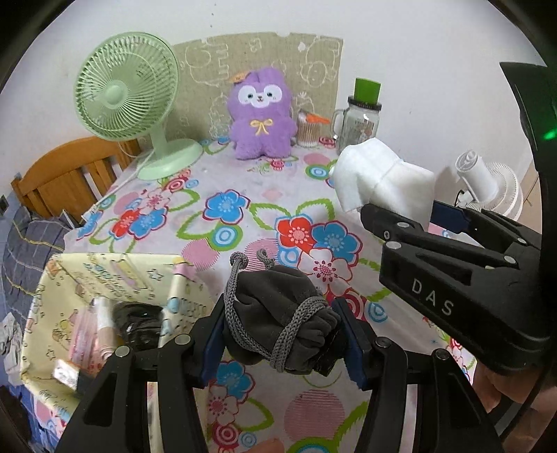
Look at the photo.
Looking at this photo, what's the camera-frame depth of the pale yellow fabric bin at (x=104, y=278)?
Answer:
~6.3in
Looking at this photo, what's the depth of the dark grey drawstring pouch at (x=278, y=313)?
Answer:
~3.7in
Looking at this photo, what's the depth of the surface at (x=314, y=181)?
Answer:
~14.8in
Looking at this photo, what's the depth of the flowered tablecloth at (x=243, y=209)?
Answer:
~12.8in
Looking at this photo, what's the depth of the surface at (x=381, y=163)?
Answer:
~5.1in
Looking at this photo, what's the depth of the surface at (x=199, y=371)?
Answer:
~2.5in
